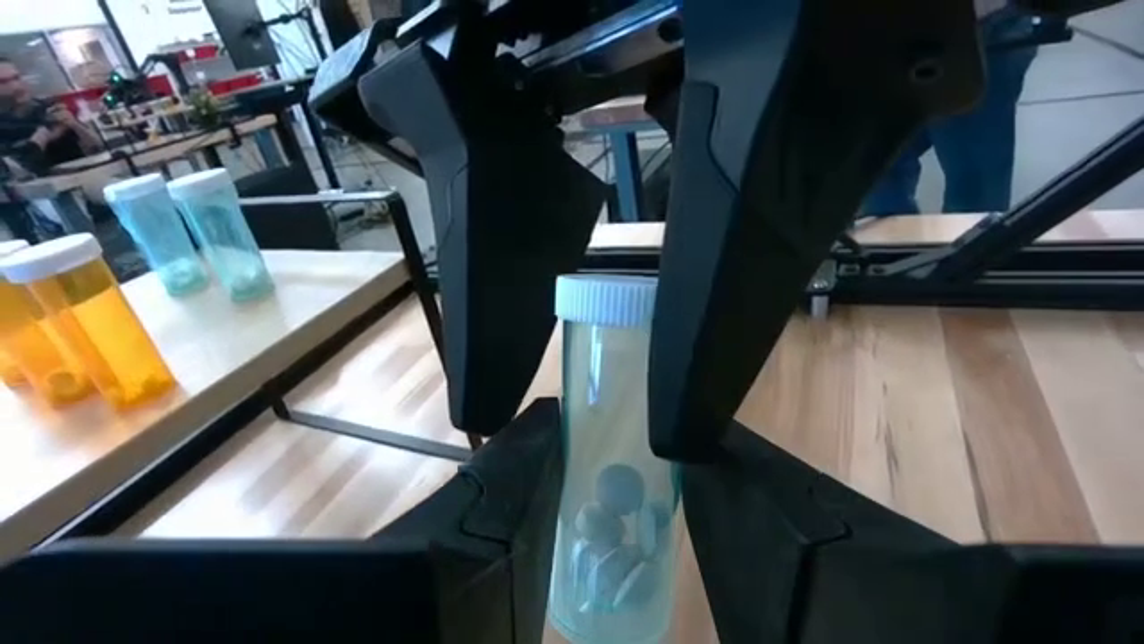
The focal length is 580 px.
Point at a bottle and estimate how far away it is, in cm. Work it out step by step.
Location: (204, 194)
Endpoints: (202, 247), (246, 223)
Size in pixels = sqrt((246 - 202)^2 + (247 - 223)^2) = 50 px
Actual size ≈ 2.4 cm
Distance from the camera = focal length * actual size / size in pixels = 580 * 2.4 / 50 = 27.8 cm
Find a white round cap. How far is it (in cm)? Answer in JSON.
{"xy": [610, 301], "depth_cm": 8.7}
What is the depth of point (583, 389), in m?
0.092
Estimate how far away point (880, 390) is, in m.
0.366
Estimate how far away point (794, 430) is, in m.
0.350
